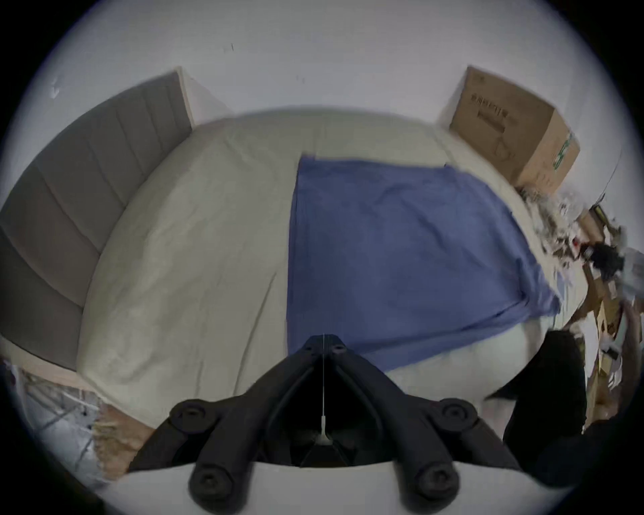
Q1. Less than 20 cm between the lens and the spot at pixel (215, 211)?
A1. No.

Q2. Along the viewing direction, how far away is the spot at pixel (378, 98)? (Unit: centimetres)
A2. The camera is 74.3 cm from the spot at pixel (378, 98).

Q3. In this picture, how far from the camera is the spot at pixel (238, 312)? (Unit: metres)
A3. Somewhere near 0.226 m.

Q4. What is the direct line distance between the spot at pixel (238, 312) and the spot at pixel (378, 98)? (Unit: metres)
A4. Around 1.124 m, point to point.

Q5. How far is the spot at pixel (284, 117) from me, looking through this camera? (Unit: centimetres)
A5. I'd say 58.0 cm.

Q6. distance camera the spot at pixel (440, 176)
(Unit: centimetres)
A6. It's roughly 44.2 cm from the lens.

